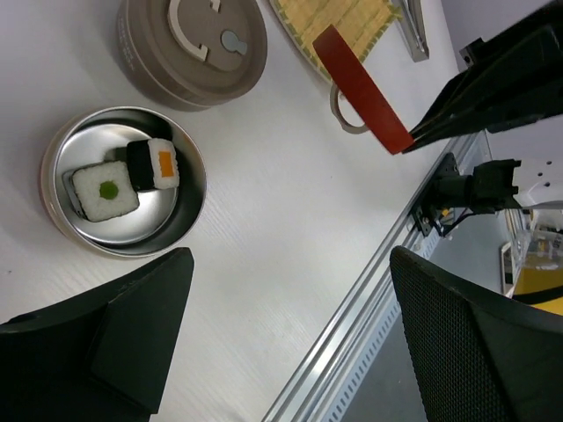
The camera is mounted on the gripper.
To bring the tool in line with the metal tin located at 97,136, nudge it left.
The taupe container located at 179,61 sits 19 centimetres from the gripper's fingertips.
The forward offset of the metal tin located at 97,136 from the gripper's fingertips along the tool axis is 13 centimetres.
